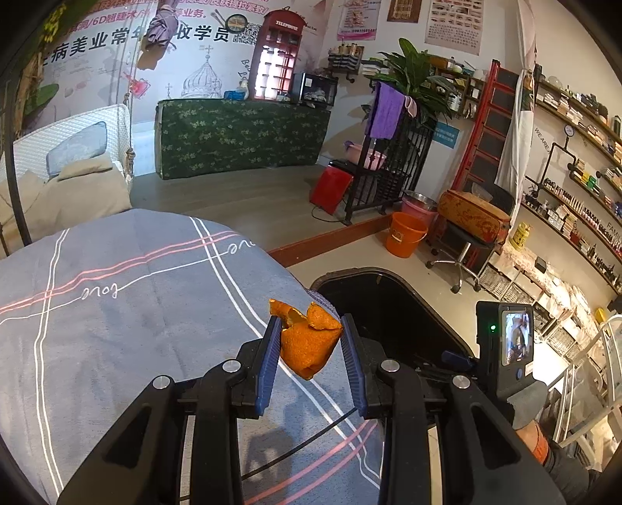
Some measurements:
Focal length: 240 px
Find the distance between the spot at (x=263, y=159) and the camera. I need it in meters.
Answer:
2.323 meters
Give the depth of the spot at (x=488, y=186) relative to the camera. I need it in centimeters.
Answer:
143.9 centimeters
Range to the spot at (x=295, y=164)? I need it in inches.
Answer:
104.2 inches
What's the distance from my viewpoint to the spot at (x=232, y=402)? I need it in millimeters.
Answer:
61 millimeters
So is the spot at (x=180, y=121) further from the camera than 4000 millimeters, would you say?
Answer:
Nope
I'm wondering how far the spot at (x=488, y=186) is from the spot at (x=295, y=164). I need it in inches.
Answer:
81.5 inches
